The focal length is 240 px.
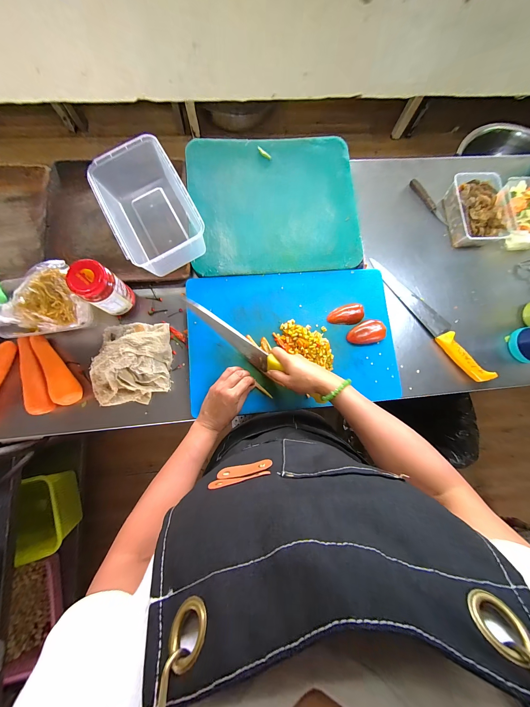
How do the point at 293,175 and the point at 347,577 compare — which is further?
the point at 293,175

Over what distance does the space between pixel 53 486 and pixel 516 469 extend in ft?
7.667

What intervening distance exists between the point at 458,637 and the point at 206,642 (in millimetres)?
128

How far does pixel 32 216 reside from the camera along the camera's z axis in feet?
1.775

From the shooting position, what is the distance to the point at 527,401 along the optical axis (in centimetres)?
138.3

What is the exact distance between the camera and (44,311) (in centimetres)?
45.8

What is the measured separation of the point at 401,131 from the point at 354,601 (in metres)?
2.290

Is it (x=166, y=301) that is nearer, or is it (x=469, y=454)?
(x=166, y=301)

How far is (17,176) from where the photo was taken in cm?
54.8

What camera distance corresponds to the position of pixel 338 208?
56.9 cm

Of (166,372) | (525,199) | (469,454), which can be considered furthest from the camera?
(469,454)

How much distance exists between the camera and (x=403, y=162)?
627mm

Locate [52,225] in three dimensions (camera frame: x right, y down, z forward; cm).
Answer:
(-46.8, -28.0, 53.5)

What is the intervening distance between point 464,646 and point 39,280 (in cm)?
67.8

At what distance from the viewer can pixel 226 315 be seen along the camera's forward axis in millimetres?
520

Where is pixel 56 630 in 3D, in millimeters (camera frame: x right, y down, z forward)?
(-182, 242, 212)

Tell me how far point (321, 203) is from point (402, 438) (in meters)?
0.526

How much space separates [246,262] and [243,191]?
178 mm

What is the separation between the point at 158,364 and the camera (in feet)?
1.643

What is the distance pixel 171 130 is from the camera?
5.055 feet

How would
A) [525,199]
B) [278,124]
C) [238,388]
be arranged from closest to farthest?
[238,388] → [525,199] → [278,124]

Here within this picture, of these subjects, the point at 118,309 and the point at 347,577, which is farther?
the point at 118,309

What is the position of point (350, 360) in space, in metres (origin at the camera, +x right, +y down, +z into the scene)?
(0.187, 0.016, 0.532)
